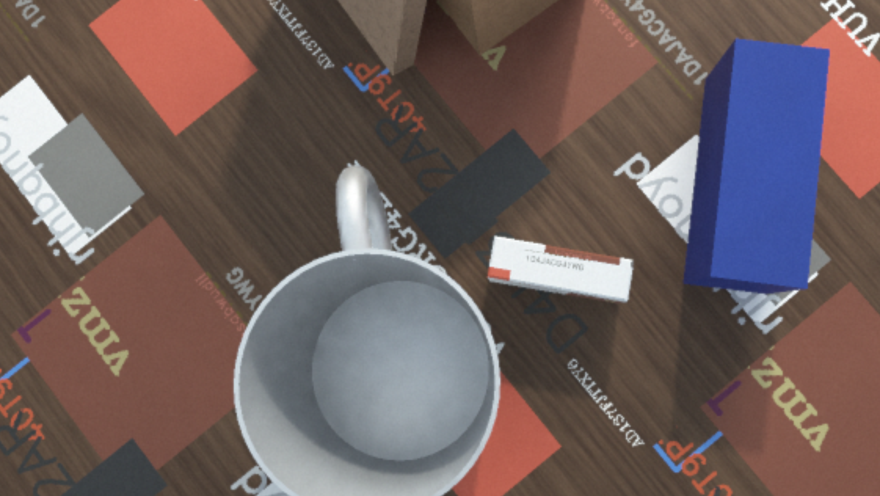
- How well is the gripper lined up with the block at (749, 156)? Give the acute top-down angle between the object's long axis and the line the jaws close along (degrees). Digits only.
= 83
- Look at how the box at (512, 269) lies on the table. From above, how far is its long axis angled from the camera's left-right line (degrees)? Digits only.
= 10
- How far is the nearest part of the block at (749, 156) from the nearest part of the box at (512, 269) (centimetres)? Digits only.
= 2.3
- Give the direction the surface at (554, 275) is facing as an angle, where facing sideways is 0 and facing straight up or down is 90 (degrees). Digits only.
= 90
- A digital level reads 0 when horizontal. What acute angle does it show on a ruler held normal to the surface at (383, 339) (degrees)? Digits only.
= 90
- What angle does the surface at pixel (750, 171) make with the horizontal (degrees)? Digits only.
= 0
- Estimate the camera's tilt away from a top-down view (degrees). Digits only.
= 8
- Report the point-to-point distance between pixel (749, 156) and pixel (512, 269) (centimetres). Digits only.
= 8.9
